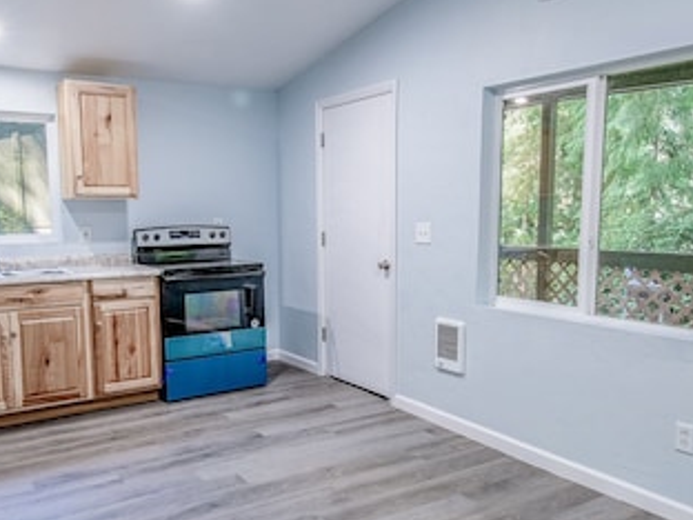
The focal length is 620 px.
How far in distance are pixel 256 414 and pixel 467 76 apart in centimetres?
238

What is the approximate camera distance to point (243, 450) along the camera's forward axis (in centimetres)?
329

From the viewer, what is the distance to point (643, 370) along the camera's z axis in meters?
2.78

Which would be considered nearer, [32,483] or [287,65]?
[32,483]

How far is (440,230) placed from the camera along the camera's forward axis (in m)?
3.70

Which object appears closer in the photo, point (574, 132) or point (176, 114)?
point (574, 132)

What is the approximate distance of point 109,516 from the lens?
255 centimetres

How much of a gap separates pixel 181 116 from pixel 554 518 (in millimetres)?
3746

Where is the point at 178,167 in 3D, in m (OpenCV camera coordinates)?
(-1.32, -0.71, 4.75)

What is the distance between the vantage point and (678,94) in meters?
2.84

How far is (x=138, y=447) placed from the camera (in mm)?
3312

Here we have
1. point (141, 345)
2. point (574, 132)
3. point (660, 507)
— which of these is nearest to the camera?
point (660, 507)

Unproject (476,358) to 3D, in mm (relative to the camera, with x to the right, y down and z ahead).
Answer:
(719, 563, 3520)

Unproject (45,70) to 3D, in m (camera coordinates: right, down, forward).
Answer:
(-2.07, -1.29, 4.13)

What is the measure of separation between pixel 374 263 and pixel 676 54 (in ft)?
7.00

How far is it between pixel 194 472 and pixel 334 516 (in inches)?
32.2

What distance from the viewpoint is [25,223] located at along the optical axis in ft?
13.8

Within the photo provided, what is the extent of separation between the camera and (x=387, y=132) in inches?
160

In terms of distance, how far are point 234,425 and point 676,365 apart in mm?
2362

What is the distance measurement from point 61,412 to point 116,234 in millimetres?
1361

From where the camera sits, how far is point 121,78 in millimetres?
4510

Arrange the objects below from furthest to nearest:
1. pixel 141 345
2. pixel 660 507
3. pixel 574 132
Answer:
pixel 141 345 > pixel 574 132 > pixel 660 507

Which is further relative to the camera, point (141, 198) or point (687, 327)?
point (141, 198)
